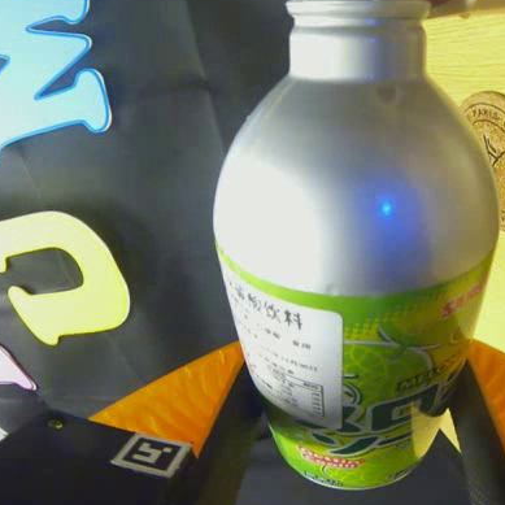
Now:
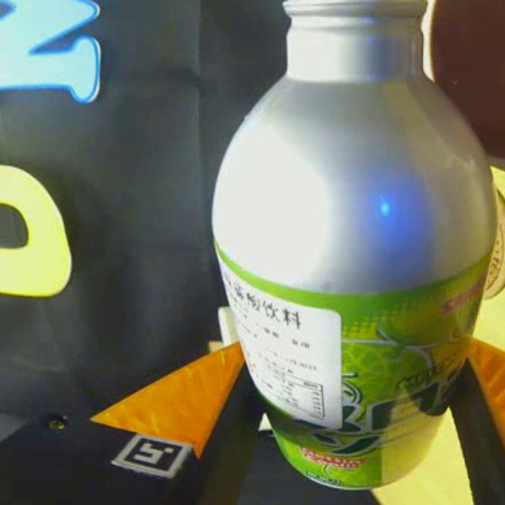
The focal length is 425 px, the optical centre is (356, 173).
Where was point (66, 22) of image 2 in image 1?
[62, 60]
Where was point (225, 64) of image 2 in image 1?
[228, 62]
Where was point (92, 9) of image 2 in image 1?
[84, 42]
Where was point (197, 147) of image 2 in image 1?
[220, 149]
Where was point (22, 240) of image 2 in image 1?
[77, 280]
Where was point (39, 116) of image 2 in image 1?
[61, 156]
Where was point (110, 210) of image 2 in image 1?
[155, 230]
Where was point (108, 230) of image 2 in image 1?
[158, 250]
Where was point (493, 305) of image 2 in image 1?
out of view
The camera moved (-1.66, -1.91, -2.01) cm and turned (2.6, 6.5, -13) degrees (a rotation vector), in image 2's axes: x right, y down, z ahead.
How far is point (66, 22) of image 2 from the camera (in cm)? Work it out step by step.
Same point in image 1: (62, 60)
Lens distortion: too large to triangulate
Depth by eye: about 52.8 cm
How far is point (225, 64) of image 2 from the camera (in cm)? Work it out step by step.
Same point in image 1: (228, 62)
Lens distortion: too large to triangulate
Depth by eye: about 63.5 cm
